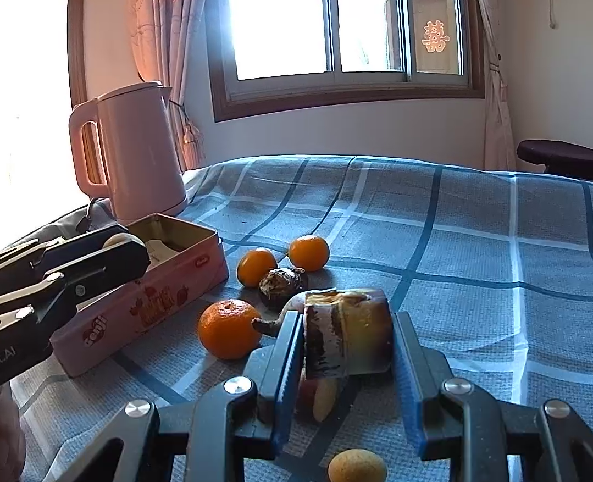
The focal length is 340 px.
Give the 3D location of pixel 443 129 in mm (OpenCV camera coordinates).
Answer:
(888, -692, 1854)

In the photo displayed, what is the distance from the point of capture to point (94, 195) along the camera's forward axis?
0.515m

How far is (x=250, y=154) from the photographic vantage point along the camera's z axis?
134.6 centimetres

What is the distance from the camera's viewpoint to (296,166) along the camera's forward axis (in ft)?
1.729

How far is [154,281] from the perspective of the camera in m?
0.276

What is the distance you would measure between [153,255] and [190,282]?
0.423 feet

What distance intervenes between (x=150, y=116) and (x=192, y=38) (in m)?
0.706

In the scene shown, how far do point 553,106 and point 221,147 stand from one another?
2.174 m

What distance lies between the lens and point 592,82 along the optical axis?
137.3 cm

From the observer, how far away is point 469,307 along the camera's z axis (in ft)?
0.806

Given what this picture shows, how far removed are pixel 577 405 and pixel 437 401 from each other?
0.162 meters

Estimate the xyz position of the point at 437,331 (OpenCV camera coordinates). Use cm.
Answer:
(10.4, 6.9, 23.0)

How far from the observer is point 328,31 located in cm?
138.5

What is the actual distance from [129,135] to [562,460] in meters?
0.581

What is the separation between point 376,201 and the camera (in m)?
0.434

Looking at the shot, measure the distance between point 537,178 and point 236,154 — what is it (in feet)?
3.776

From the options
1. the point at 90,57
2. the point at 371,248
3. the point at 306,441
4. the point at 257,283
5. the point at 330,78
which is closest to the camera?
the point at 306,441

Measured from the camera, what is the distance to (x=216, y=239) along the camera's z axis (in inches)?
12.88

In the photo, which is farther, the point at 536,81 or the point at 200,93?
the point at 536,81

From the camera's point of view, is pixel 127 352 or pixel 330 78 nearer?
pixel 127 352

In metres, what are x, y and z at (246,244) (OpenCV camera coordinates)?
(-0.060, 0.004, 0.404)

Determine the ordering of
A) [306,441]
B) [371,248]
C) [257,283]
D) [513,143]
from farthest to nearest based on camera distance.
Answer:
[513,143]
[371,248]
[257,283]
[306,441]

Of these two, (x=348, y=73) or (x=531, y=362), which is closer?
(x=531, y=362)
